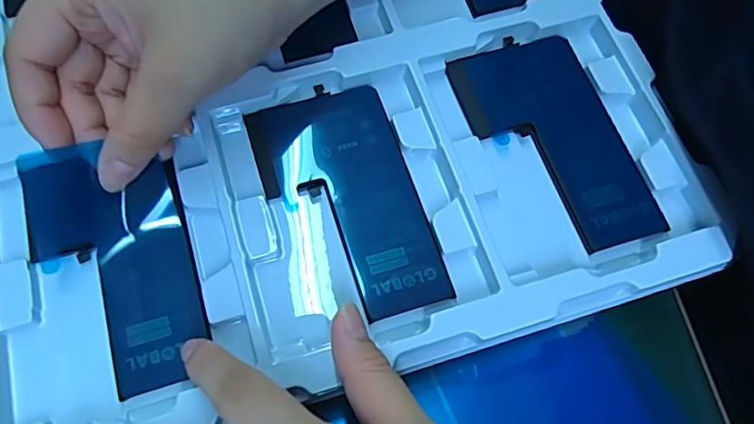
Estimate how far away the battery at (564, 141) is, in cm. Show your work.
Endpoints: (499, 49), (609, 249)
True size ≈ 10.8 cm
Size in the image = √((609 − 499)² + (249 − 49)²) = 228 px
Focal length ≈ 560 px
Depth = focal length × true size ÷ size in the image = 560 × 10.8 ÷ 228 = 26.5 cm
